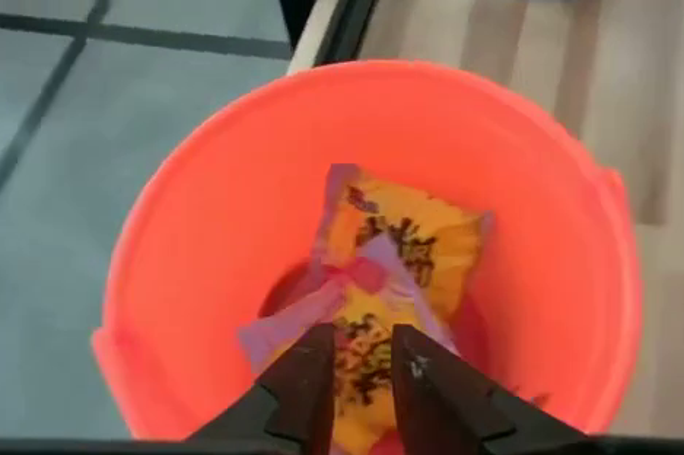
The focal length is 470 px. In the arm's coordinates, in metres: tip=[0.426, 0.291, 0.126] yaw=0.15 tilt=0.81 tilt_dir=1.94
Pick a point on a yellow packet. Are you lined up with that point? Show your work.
Yellow packet: at (394, 263)
Going straight down, the gripper lands at: (407, 418)
Offset right in the image ≈ 0.003 m
Offset up in the image ≈ 0.055 m
Image right, in the arm's axes = (cos(yaw), sin(yaw)) = (cos(0.15), sin(0.15)) = (0.989, 0.149)
Image up, in the arm's axes = (-sin(yaw), cos(yaw)) = (-0.149, 0.989)
Move = offset right × image right + offset up × image up = 0.003 × (0.989, 0.149) + 0.055 × (-0.149, 0.989) = (-0.005, 0.055) m
Goal = tip + move = (0.426, 0.291) + (-0.005, 0.055) = (0.421, 0.346) m
Length of the move = √((-0.005)² + 0.055²) = 0.055 m
Lined up (within 0.02 m)? 0.055 ≥ 0.02, so no
